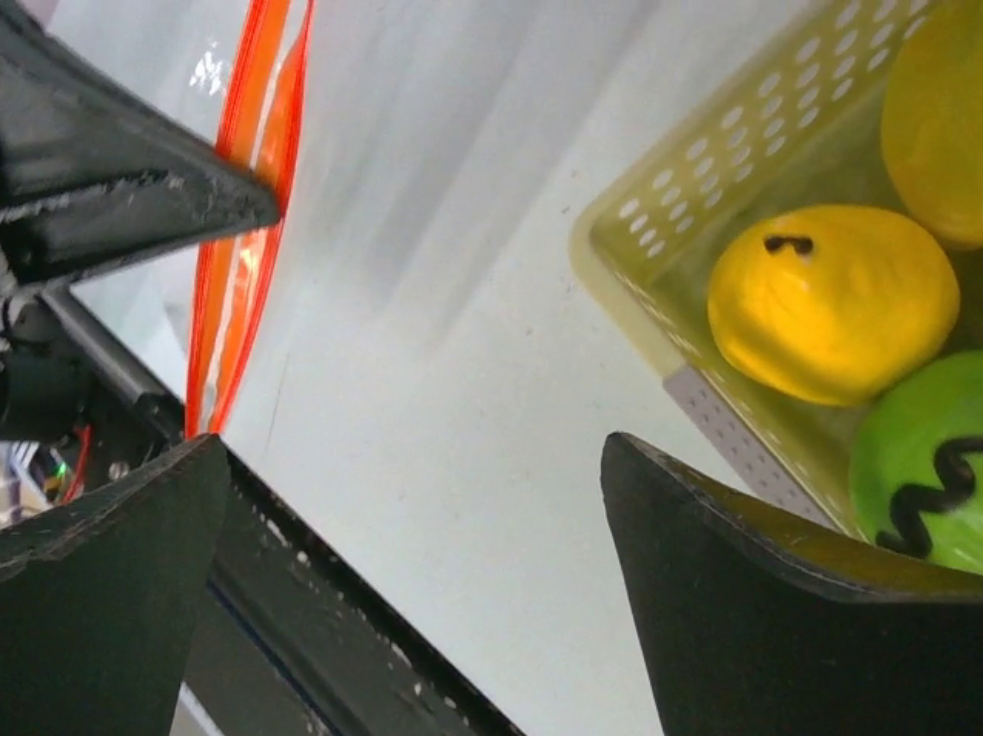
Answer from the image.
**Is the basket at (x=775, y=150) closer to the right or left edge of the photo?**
right

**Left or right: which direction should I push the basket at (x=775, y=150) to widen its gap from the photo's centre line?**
right

